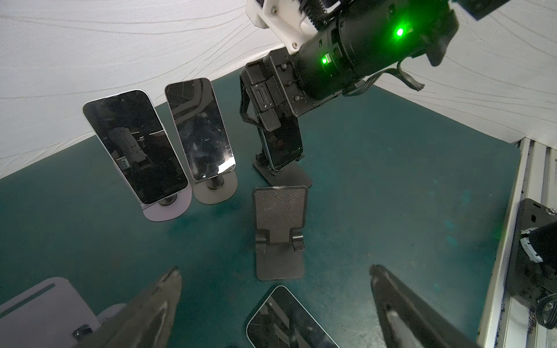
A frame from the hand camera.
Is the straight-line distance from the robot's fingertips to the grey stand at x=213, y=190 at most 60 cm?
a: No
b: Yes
b: Yes
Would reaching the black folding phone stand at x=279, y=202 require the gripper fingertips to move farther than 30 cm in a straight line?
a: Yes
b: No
b: No
